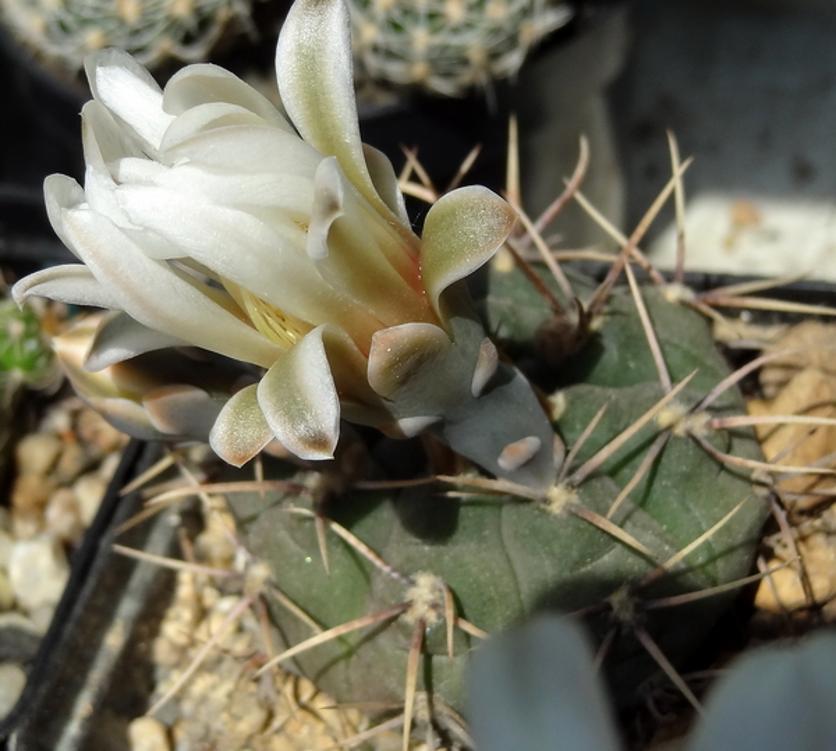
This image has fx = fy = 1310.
Which has more distance from the camera: the pale green sepal @ (303, 399) or the green cactus body @ (528, 531)? -> the green cactus body
I'd like the distance from the camera to the white petal @ (245, 255). -> 11.5 centimeters
farther from camera: the surface at (467, 347) than the surface at (641, 395)? -> no
Which one is farther, camera-wise: the surface at (372, 406) or the surface at (438, 461)? -> the surface at (438, 461)
What's the spatial distance between the green cactus body @ (528, 531) and the white petal @ (245, 255)? -> 5.1 centimeters
